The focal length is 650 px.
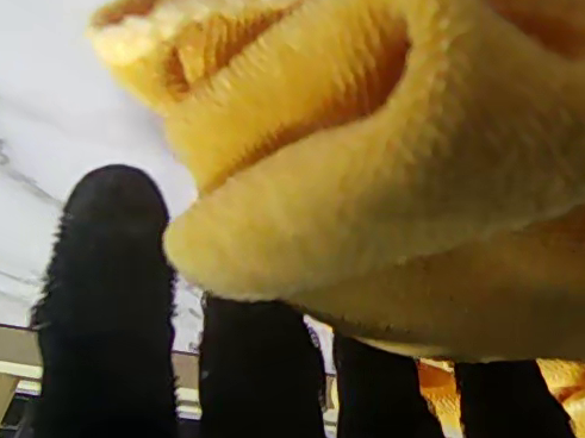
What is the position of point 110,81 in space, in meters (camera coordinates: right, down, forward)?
(-0.031, -0.025, 0.123)

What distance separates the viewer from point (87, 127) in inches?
5.52

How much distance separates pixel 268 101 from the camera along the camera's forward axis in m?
0.074

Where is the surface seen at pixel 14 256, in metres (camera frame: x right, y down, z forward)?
(-0.084, 0.011, 0.229)

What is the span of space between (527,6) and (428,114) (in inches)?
0.77

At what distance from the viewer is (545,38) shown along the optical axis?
0.064 m

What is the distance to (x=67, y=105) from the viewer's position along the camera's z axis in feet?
0.439

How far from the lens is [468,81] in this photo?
5.8cm

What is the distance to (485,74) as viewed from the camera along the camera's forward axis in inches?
2.28

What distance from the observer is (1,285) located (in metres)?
0.262

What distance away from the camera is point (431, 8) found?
0.059 metres

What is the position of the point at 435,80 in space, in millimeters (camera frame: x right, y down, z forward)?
(13, -13, 59)

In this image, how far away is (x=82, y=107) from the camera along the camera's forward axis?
134 mm
